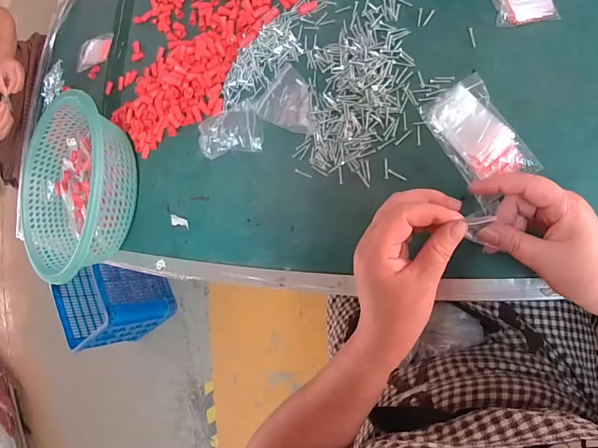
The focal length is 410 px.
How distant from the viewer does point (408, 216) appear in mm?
265

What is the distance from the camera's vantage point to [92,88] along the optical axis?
0.65 m

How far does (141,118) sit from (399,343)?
458mm

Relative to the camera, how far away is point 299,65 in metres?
0.43

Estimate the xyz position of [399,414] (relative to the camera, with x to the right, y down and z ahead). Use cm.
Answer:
(8.8, 18.8, 36.0)

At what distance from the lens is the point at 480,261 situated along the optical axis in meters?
0.33

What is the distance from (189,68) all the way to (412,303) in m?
0.41

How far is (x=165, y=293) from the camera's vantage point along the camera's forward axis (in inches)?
63.17

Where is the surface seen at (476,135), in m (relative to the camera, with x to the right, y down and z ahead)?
(0.155, -0.077, 0.330)

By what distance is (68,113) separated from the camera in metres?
0.58

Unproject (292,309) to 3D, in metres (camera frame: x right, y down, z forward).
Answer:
(-0.026, 0.280, 1.333)

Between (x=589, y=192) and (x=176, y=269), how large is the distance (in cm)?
47.4

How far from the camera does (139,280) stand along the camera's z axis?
1.60 m

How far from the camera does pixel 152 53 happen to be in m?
0.57

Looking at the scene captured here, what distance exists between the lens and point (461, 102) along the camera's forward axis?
334 millimetres

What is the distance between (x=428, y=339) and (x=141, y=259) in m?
0.39
